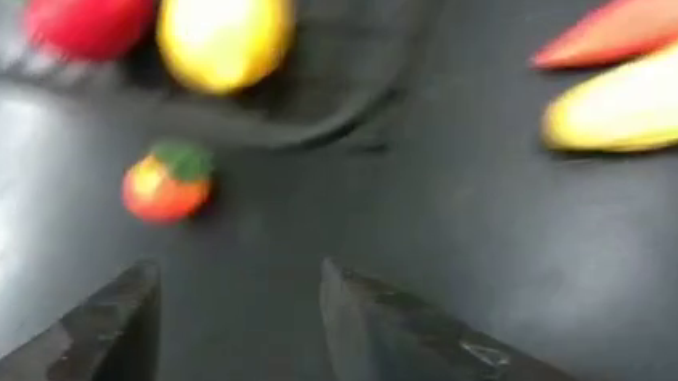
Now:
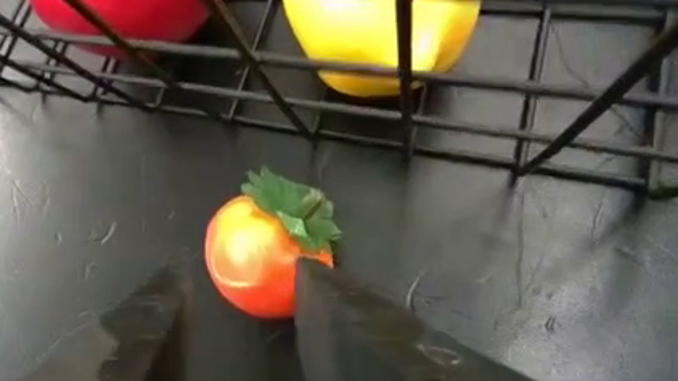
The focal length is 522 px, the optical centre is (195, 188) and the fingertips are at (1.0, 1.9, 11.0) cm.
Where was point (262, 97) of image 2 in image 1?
[164, 93]
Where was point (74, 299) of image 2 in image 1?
[78, 209]
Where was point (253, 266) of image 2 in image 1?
[148, 194]
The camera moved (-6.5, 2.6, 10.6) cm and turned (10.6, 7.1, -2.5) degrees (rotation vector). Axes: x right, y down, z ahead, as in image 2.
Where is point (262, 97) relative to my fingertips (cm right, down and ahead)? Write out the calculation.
Same point in image 1: (164, 93)
Lens distortion: small
Without the rotation = (164, 93) rotated by (-10.6, -7.1, 2.5) degrees = (101, 187)
Parallax in x = 101 − 262 = -161 px
Pixels from centre = 101 − 195 = -94 px
Depth = (focal length × move right − pixels from centre × move ahead) ÷ parallax = (522 × (-6.5) − (-94) × 10.6) ÷ (-161) = (-3393 − (-996.4)) ÷ (-161) = -2396.6 ÷ (-161) = 14.9 cm
Right of the camera = (x − centre x) × depth ÷ focal length = (262 − 195) × 14.9 ÷ 522 = 1.9 cm
Down from the camera = (y − centre y) × depth ÷ focal length = (97 − 188) × 14.9 ÷ 522 = -2.6 cm
From the fingertips = (right, down, depth) − fingertips = (1.9, -2.6, 14.9) − (1.0, 1.9, 11.0) = (0.9, -4.5, 3.9) cm
Would closing now pinch that exact spot? no
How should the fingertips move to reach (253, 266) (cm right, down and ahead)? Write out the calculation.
Same point in image 1: (148, 194)
Lens distortion: small
Without the rotation = (148, 194) rotated by (-10.6, -7.1, 2.5) degrees = (78, 289)
Parallax in x = 78 − 253 = -175 px
Pixels from centre = 78 − 195 = -117 px
Depth = (focal length × move right − pixels from centre × move ahead) ÷ parallax = (522 × (-6.5) − (-117) × 10.6) ÷ (-175) = (-3393 − (-1240.2)) ÷ (-175) = -2152.8 ÷ (-175) = 12.3 cm
Right of the camera = (x − centre x) × depth ÷ focal length = (253 − 195) × 12.3 ÷ 522 = 1.4 cm
Down from the camera = (y − centre y) × depth ÷ focal length = (266 − 188) × 12.3 ÷ 522 = 1.8 cm
From the fingertips = (right, down, depth) − fingertips = (1.4, 1.8, 12.3) − (1.0, 1.9, 11.0) = (0.4, -0.1, 1.3) cm
Would closing now pinch that exact spot? maybe
